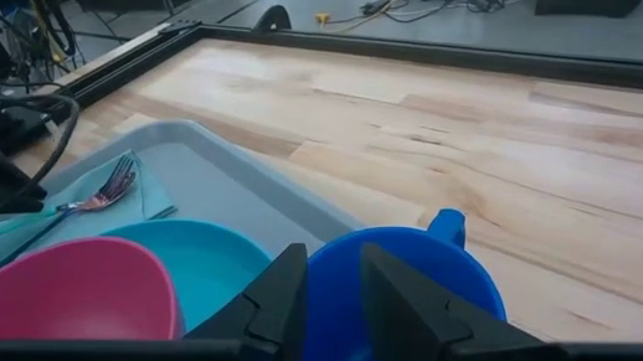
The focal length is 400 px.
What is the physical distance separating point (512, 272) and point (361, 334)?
0.119 m

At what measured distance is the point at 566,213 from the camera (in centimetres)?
30.7

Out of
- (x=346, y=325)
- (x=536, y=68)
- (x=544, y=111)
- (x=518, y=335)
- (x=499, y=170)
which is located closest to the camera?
(x=518, y=335)

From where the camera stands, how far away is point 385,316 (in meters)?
0.084

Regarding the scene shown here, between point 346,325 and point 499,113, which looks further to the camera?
point 499,113

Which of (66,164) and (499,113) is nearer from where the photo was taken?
(499,113)

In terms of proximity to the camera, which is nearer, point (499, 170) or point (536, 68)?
point (499, 170)

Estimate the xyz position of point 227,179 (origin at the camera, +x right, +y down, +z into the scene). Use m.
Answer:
(-0.092, -0.001, 0.390)

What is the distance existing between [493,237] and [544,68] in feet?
0.805

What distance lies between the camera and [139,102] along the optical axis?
570 millimetres

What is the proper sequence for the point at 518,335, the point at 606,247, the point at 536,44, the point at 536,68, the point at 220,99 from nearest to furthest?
the point at 518,335 < the point at 606,247 < the point at 536,68 < the point at 220,99 < the point at 536,44

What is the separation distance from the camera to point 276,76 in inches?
22.00

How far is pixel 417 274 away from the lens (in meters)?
0.085

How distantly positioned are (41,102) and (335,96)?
1.432 ft

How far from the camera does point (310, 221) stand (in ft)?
1.052

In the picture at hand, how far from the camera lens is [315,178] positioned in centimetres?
38.0

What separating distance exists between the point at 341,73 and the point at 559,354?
0.518 m

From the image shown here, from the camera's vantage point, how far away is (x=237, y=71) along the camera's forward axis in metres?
0.592

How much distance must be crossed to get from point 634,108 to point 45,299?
497mm

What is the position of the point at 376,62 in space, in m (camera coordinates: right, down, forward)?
(0.072, -0.155, 0.540)

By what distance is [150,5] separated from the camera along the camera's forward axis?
3.941 meters

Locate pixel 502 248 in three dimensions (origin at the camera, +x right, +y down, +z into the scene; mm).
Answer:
(127, 48, 291)

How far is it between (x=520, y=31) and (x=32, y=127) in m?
2.676
